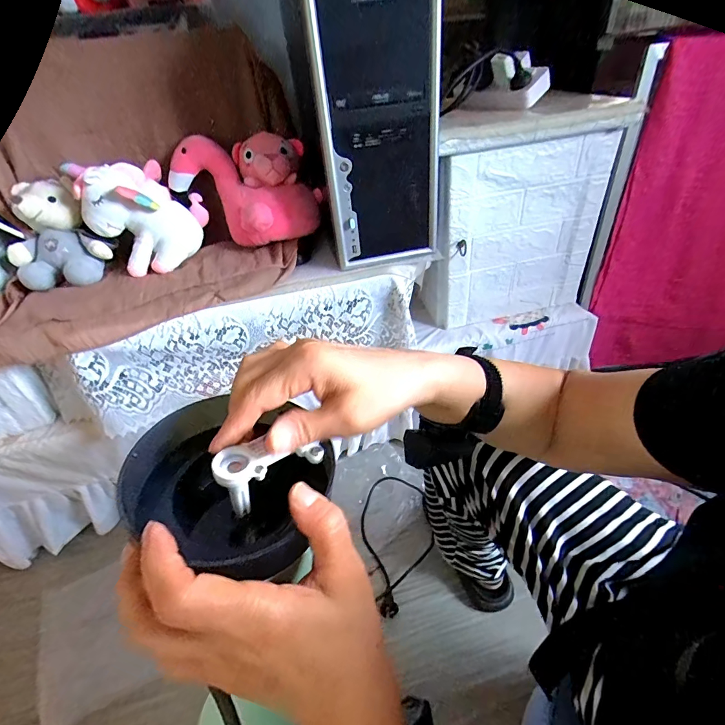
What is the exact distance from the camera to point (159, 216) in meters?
0.686

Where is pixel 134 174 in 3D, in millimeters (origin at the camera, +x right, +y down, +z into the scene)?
(-401, -330, 675)

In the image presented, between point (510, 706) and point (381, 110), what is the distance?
0.962 metres

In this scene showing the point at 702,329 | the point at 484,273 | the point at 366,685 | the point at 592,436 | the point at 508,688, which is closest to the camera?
the point at 366,685

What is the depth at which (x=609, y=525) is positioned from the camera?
0.400m

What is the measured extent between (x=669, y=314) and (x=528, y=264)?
1.653ft

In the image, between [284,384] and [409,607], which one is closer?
[284,384]

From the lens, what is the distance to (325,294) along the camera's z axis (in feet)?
2.298

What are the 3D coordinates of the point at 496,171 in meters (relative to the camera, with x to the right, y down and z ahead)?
(0.255, -0.363, 0.732)

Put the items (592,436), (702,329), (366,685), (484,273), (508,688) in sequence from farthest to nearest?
(702,329), (484,273), (508,688), (592,436), (366,685)

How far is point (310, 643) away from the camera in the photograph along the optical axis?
0.572ft

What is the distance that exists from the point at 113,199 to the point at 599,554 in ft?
2.804

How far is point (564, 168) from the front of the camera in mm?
750

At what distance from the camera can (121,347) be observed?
2.139ft

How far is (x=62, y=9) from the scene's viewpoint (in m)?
0.706

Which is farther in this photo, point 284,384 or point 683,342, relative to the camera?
point 683,342

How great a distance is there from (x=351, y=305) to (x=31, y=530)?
0.876 metres

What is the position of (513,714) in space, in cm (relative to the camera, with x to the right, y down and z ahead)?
(23.9, 55.8, 61.0)

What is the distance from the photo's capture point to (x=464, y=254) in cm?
80.8

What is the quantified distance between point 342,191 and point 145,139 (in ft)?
1.420

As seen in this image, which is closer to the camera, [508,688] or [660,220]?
[508,688]

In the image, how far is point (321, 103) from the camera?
0.548 m

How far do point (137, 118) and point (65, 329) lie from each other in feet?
1.381
